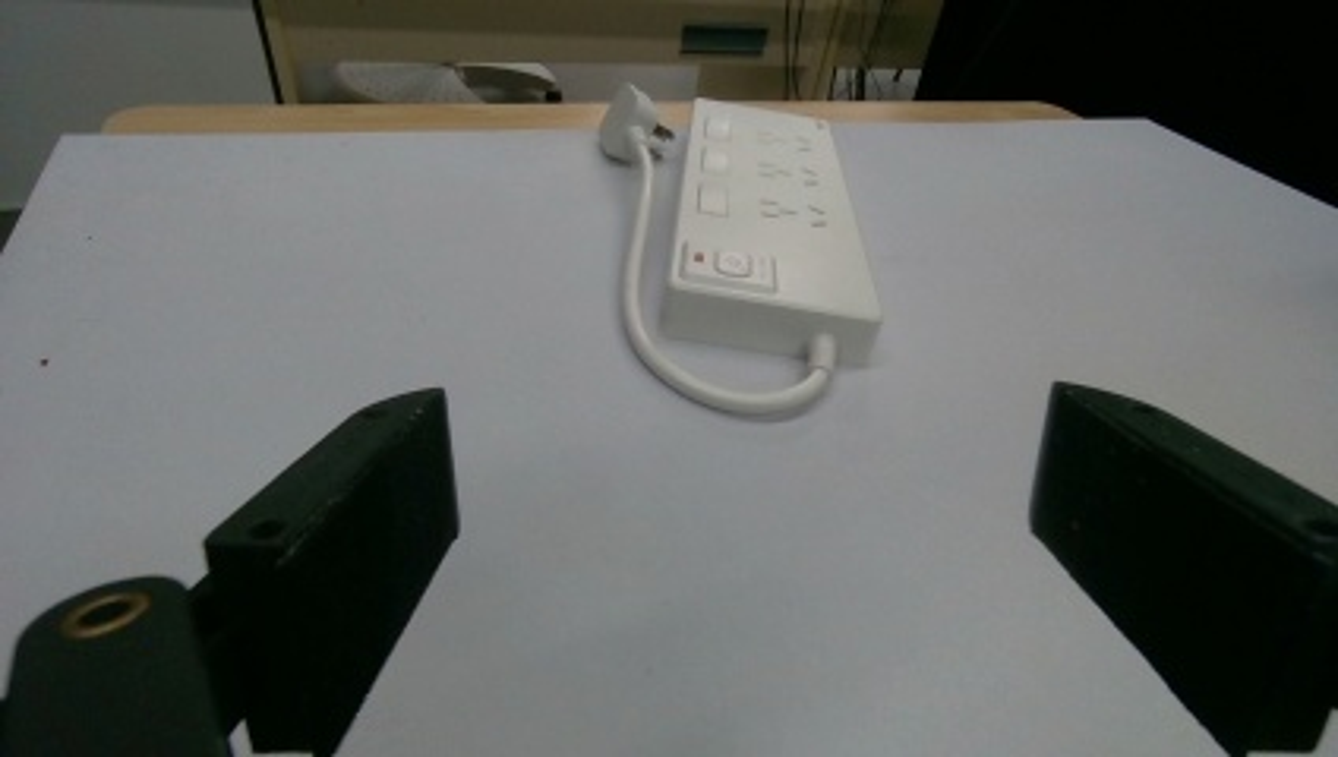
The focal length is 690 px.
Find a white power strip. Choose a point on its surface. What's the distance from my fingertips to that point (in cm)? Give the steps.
Where the fingertips would meet: at (728, 424), depth ≈ 11.4 cm
White power strip: at (768, 275), depth ≈ 27.3 cm
Forward = object depth - fingertip depth = 27.3 - 11.4 = 15.9 cm
Right of the fingertips ≈ 3.0 cm
Down from the fingertips ≈ -4.8 cm
Total distance = sqrt(forward^2 + right^2 + down^2) = sqrt(15.9^2 + 3.0^2 + (-4.8)^2) = 16.9 cm
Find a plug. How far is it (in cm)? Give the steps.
Location: (629, 124)
Edge pixels: (610, 108), (659, 157)
Size in pixels = sqrt((659 - 610)^2 + (157 - 108)^2) = 69 px
True size ≈ 3.9 cm
Distance from the camera = focal length * true size / size in pixels = 690 * 3.9 / 69 = 39.0 cm
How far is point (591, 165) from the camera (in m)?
0.387
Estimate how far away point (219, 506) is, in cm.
19.0
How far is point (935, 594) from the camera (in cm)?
20.1
